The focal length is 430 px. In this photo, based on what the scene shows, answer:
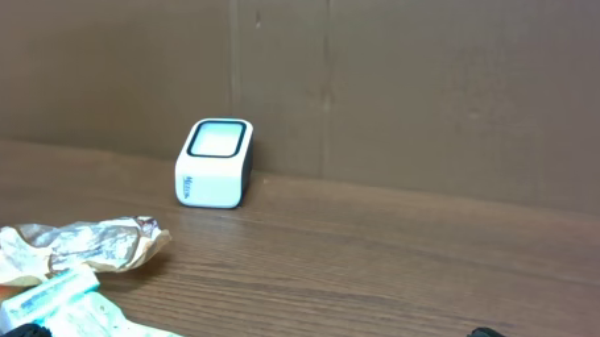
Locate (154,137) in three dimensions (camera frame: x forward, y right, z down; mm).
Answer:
(734, -255, -54)

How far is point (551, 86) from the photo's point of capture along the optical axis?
0.54 metres

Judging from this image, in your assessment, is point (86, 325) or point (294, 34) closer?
point (86, 325)

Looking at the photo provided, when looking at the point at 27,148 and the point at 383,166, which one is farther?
the point at 27,148

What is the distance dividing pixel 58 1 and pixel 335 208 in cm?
58.0

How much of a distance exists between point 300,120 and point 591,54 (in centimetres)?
35.4

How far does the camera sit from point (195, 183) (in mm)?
545

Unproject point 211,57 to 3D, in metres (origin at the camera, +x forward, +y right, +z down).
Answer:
(0.648, -0.135, -0.169)

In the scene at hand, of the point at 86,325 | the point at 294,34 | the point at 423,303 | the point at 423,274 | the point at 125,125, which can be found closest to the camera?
the point at 86,325

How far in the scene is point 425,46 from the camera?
55.9 centimetres

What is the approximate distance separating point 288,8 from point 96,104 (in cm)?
39.8

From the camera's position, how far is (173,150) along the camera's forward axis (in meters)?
0.73

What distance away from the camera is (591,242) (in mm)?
506

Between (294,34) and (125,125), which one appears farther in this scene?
(125,125)

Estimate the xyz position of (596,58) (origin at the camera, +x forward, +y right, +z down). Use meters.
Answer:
(0.514, 0.329, -0.122)

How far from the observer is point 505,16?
52.4 centimetres

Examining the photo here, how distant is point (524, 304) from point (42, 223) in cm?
54.3

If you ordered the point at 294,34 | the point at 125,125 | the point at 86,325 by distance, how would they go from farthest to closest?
the point at 125,125, the point at 294,34, the point at 86,325

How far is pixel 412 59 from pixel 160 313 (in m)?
0.43

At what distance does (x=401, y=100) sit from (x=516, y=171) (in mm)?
173

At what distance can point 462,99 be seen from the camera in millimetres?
568

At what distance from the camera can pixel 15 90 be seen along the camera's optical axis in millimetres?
803

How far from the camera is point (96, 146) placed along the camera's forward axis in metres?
0.79
